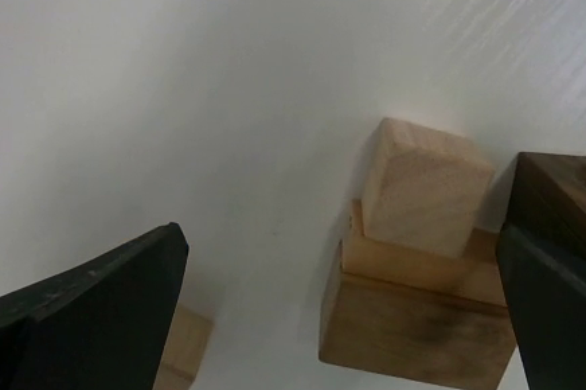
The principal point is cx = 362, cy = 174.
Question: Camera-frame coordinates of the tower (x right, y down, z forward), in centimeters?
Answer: (1.7, 3.3, 16.0)

